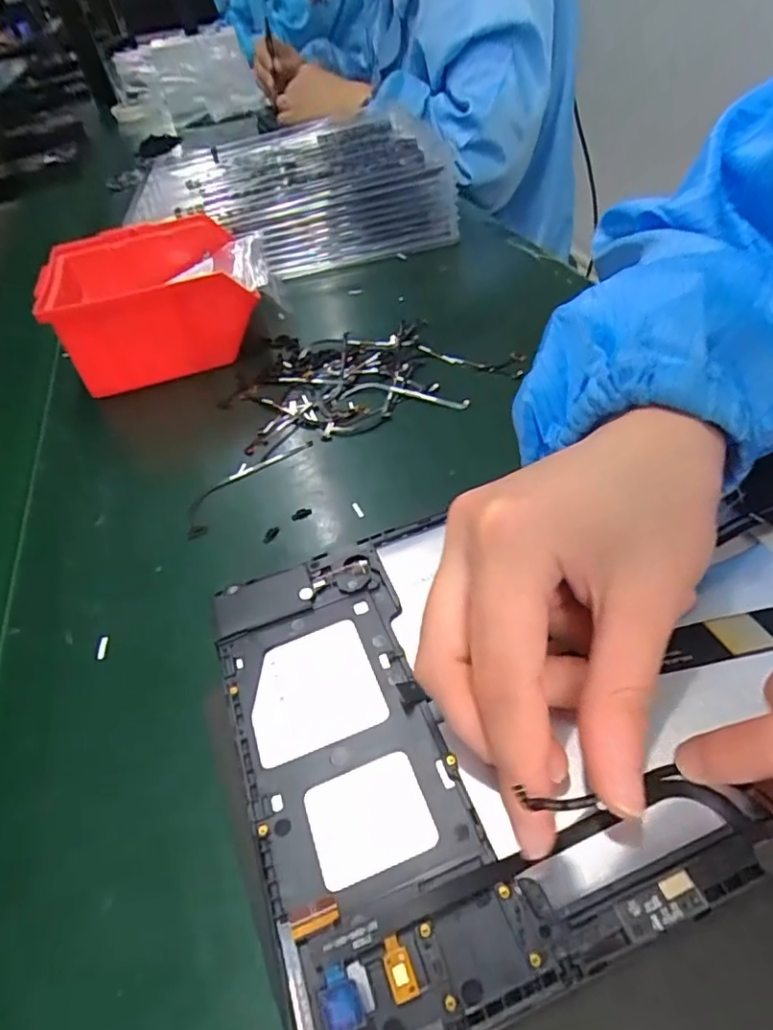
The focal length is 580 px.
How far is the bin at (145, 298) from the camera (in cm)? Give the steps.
Opposite edges: (59, 342), (256, 290)
True span ≈ 15.0 cm
Span in the image = sqrt((256 - 59)^2 + (342 - 290)^2) = 204 px
Depth = focal length * true span / span in the image = 580 * 15.0 / 204 = 42.6 cm
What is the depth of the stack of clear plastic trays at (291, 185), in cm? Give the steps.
Opposite edges: (126, 223), (453, 166)
True span ≈ 31.8 cm
Span in the image = sqrt((453 - 126)^2 + (223 - 166)^2) = 332 px
Depth = focal length * true span / span in the image = 580 * 31.8 / 332 = 55.6 cm
